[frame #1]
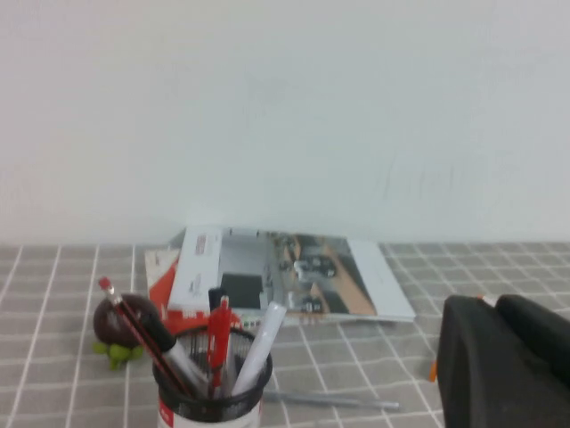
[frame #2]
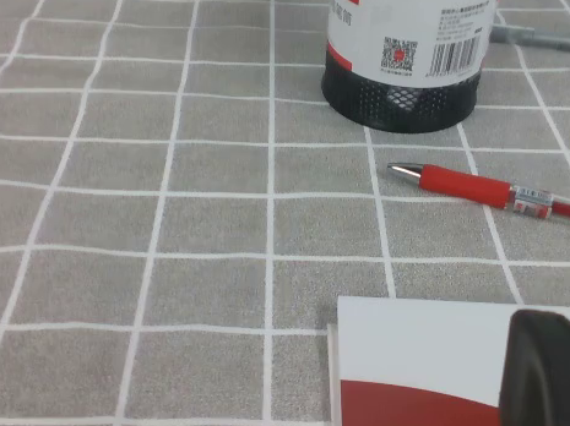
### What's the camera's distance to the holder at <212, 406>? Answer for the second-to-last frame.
The estimated depth of the holder at <212, 406> from the camera is 38.8 cm.

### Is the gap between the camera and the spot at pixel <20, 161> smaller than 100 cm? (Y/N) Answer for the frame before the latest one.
Y.

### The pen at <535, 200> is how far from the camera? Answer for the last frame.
From the lens, the pen at <535, 200> is about 33.2 cm away.

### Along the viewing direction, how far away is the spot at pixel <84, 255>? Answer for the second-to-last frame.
From where the picture was taken, the spot at pixel <84, 255> is about 76.1 cm away.

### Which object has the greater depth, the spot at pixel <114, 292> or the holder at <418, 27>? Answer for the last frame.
Of the pair the spot at pixel <114, 292> and the holder at <418, 27>, the one farther out is the holder at <418, 27>.

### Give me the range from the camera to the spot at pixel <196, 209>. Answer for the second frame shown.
Measured from the camera, the spot at pixel <196, 209> is 33.0 cm away.

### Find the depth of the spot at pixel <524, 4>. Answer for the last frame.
Looking through the camera, the spot at pixel <524, 4> is about 49.6 cm away.

